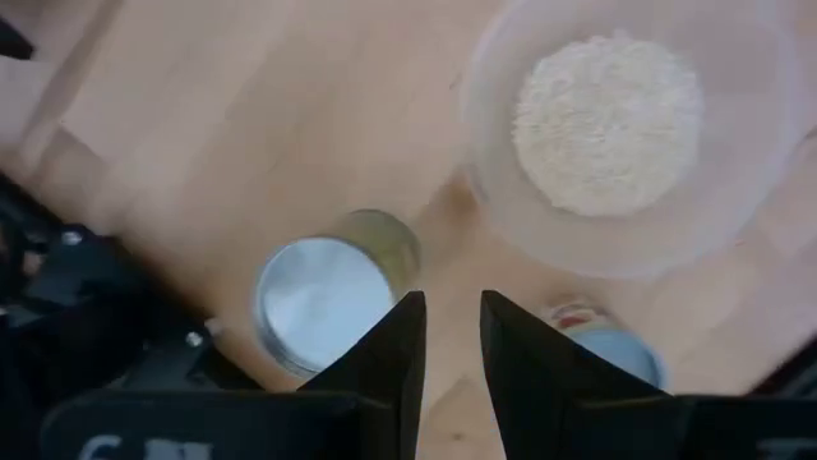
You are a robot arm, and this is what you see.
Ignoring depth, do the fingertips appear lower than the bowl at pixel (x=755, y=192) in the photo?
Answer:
yes
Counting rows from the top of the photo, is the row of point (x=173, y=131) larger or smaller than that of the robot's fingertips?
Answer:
smaller
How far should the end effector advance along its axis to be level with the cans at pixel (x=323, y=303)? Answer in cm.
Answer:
6.2 cm
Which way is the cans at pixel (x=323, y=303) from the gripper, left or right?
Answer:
left
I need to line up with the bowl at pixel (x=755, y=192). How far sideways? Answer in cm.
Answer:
18.8 cm right
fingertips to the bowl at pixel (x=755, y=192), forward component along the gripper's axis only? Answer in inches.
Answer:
5.3 in
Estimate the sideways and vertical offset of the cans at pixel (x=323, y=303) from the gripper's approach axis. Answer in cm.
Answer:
4.9 cm left, 3.4 cm down
